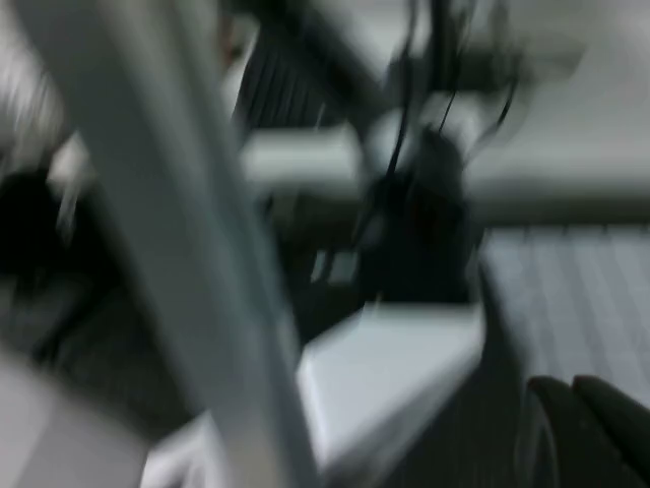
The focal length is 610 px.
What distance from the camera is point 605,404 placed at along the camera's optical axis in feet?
0.328

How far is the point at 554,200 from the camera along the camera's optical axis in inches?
25.97

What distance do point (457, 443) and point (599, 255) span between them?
0.251 m

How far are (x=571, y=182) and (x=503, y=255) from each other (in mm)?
139

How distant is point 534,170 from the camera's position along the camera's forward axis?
70.1cm

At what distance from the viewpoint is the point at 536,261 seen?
601 millimetres

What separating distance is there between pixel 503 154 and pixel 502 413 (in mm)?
353

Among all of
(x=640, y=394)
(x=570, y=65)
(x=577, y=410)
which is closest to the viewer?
(x=577, y=410)

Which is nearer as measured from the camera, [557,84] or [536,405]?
[536,405]

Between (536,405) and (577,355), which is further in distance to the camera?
(577,355)

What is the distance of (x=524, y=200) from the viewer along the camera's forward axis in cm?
66.8

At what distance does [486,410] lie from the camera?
0.490 metres

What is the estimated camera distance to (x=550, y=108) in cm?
78.6

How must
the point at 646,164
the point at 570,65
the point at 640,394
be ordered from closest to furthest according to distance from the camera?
the point at 640,394 < the point at 646,164 < the point at 570,65

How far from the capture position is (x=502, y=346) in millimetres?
533

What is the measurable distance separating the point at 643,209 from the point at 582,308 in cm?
15.7

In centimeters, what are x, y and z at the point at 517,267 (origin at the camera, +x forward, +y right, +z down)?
(59.9, 19.6, 1.7)

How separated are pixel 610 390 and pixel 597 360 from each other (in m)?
0.449

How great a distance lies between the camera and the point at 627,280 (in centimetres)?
56.8

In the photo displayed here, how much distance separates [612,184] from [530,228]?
11.3 cm

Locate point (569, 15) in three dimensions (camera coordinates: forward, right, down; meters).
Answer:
(0.972, 0.397, -0.369)

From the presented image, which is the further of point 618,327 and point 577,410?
point 618,327

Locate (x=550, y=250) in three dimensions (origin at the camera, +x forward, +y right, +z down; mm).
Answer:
(609, 231, 0)
